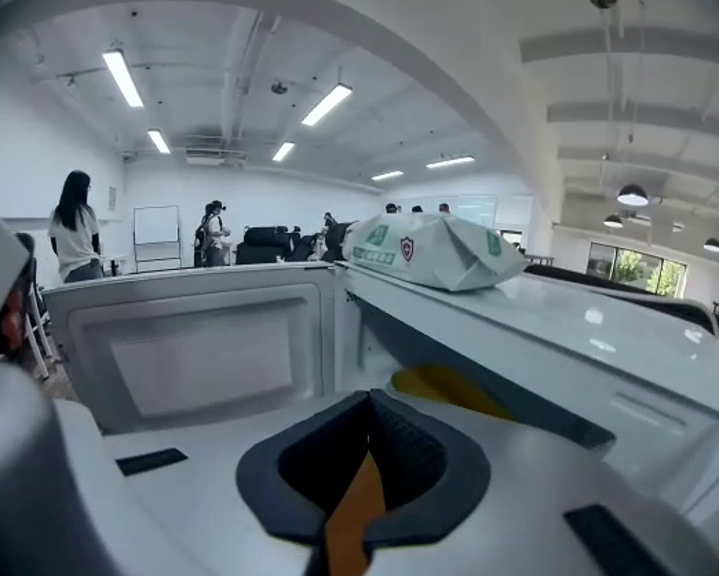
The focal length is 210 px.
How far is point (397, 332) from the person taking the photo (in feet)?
1.210

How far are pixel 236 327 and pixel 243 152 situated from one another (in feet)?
20.758

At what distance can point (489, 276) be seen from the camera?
13.6cm

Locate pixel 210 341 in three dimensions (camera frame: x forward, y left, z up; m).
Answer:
(0.209, 0.171, -0.060)

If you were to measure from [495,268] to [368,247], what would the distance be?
5.10 inches

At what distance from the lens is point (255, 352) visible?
24.4cm

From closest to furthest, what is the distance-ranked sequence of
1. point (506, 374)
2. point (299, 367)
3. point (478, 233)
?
point (506, 374), point (478, 233), point (299, 367)

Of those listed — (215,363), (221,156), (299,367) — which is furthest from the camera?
(221,156)

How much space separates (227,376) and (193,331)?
0.073 m

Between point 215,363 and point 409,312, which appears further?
point 215,363

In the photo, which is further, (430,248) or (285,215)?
(285,215)

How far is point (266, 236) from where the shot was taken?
183.7cm

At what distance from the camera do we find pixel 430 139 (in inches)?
164.55

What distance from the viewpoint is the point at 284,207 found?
5.389m

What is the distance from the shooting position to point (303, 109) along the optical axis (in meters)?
3.385

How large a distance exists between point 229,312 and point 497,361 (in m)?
0.253

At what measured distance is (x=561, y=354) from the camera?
0.238 ft

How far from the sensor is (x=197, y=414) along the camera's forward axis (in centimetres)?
21.0

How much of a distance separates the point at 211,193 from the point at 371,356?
20.806 ft

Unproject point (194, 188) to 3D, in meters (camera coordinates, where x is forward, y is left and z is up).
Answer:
(4.369, 4.307, 2.580)

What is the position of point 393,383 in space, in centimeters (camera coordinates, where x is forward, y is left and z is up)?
(28.6, -4.8, -14.0)

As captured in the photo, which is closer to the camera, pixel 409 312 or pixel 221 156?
pixel 409 312

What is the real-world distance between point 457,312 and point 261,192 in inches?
247.95
